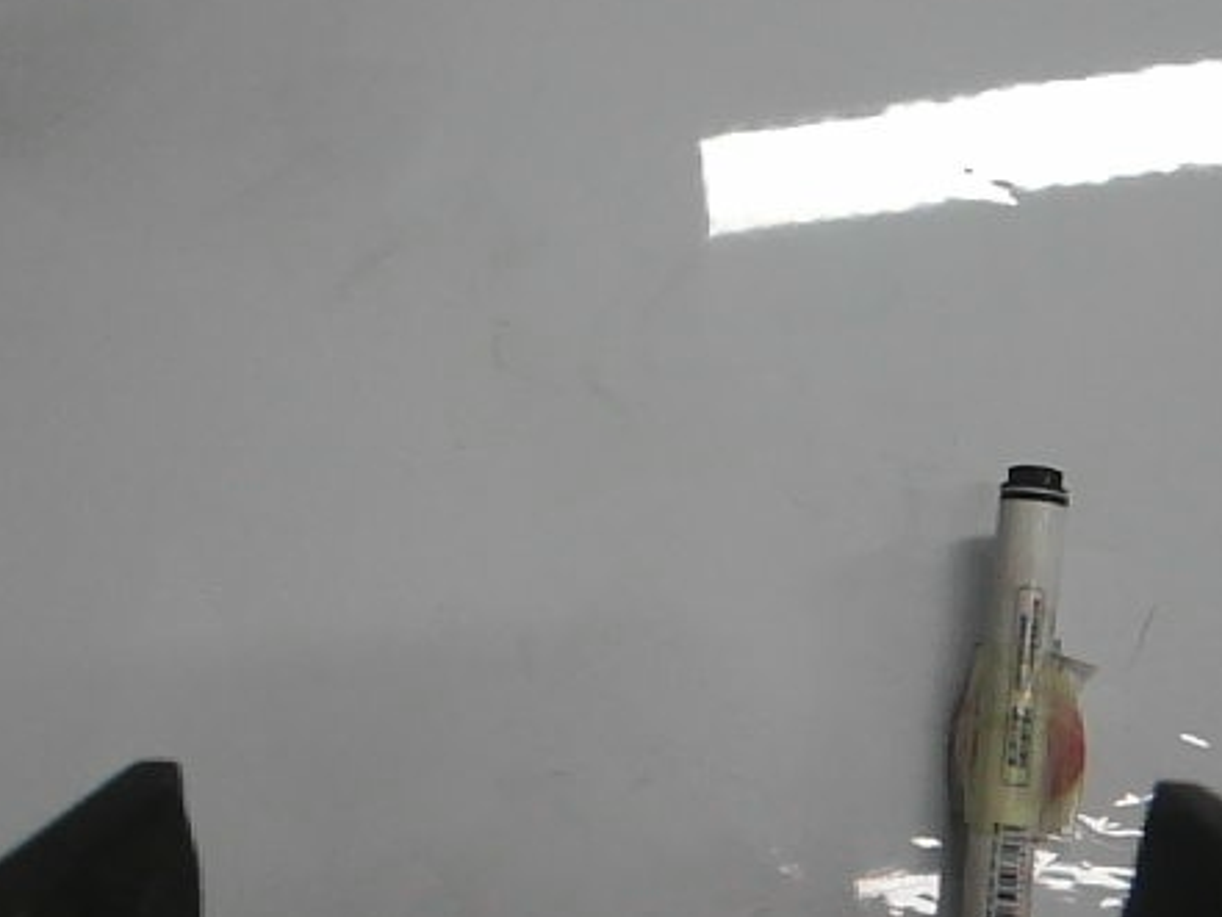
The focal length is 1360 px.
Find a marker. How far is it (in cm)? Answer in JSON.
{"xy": [1018, 735], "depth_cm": 30.4}
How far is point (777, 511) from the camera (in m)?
0.342
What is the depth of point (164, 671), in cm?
33.5
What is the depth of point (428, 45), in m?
0.367
